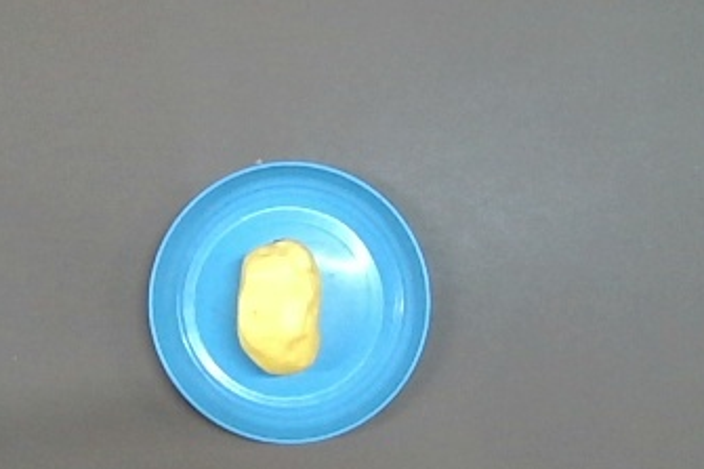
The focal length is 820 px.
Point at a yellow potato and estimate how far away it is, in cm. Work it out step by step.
Position in the image: (282, 278)
Edges: (279, 240), (279, 373)
Apparent size = 373 − 240 = 133 px
Actual size ≈ 9.0 cm
Depth = focal length × actual size / apparent size = 820 × 9.0 / 133 = 55.5 cm
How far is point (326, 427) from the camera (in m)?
0.58
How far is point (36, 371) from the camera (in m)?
0.60
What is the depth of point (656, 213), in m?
0.58
